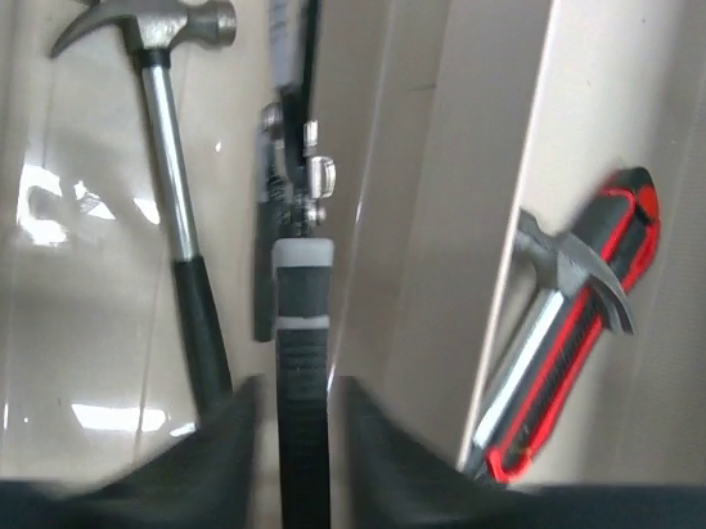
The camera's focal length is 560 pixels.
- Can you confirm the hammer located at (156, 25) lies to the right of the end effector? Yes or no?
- No.
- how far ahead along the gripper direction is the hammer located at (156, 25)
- 0.173 meters.
